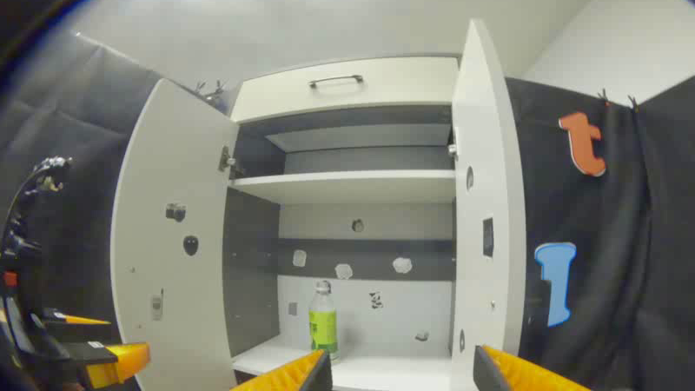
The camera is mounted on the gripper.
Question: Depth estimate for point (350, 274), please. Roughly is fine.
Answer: 69 centimeters

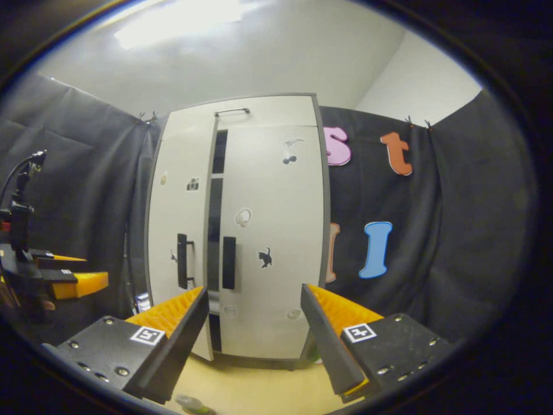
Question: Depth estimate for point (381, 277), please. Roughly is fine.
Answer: 73 centimeters

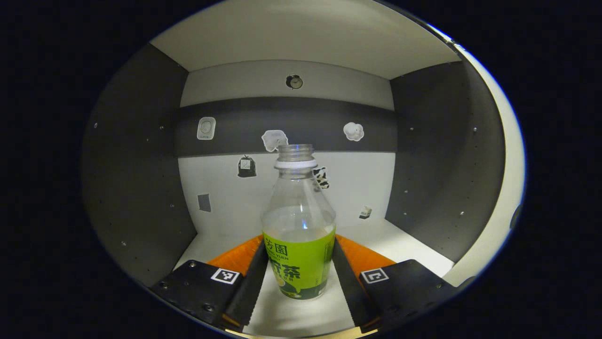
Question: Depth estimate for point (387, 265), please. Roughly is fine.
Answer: 7 centimeters

